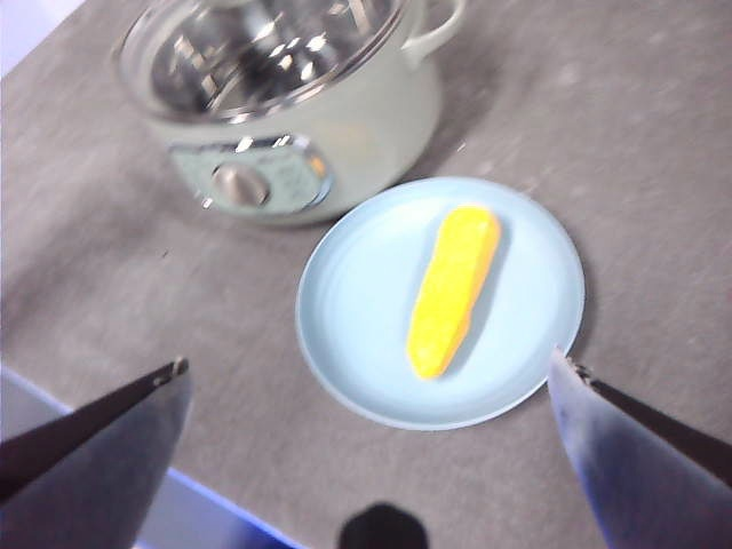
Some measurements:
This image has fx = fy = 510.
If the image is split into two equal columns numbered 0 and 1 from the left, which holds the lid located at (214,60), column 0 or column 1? column 0
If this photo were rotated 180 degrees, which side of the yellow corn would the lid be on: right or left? right
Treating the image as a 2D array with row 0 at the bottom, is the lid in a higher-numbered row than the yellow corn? yes
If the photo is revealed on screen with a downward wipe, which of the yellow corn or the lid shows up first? the lid
